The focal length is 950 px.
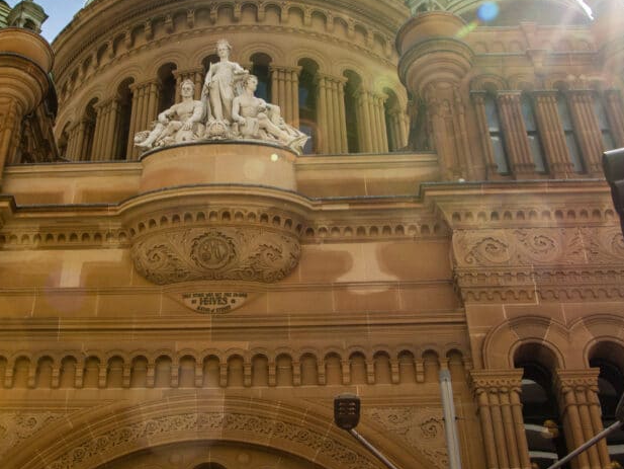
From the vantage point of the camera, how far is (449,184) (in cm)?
2154

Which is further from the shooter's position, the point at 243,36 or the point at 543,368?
the point at 243,36

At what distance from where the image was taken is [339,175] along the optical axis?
2332cm

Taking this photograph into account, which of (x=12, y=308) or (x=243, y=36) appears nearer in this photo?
(x=12, y=308)

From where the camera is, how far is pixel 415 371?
19.9 m

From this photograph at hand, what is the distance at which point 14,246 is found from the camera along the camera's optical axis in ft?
71.3

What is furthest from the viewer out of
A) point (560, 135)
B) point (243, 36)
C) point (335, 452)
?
point (243, 36)

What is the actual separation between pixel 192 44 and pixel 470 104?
13.9m

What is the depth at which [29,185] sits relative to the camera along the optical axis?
75.7 ft

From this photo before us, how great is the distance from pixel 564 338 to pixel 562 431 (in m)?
1.84

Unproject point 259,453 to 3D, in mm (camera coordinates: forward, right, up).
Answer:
(19271, -1060, -4345)

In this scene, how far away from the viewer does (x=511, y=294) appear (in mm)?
20638

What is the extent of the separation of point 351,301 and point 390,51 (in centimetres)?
1868

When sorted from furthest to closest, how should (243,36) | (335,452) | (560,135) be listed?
(243,36)
(560,135)
(335,452)

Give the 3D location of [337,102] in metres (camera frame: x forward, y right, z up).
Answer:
(34.56, 0.91, 4.76)

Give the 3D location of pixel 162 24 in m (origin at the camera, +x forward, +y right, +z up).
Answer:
(35.87, -5.71, 8.01)

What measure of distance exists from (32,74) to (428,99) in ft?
34.2

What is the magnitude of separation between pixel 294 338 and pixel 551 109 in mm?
9373

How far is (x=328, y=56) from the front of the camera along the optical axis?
117 ft

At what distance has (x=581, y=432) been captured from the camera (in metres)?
19.0

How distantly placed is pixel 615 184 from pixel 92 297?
550 inches

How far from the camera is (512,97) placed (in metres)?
24.7

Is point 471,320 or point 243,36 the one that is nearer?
point 471,320
